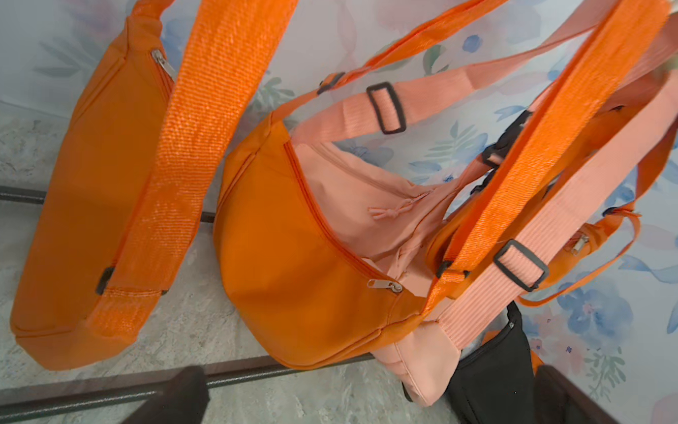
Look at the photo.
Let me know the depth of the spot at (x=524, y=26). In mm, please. Its depth is about 453 millimetres.
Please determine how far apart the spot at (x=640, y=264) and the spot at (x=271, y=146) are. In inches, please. Best guess: 30.4 inches.
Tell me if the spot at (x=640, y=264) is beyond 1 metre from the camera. No
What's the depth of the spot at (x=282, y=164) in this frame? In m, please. 0.349 metres, roughly.
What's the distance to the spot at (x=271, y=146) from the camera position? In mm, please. Roughly 347 millimetres from the viewpoint.
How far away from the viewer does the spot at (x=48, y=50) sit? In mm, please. I'd say 391 millimetres.
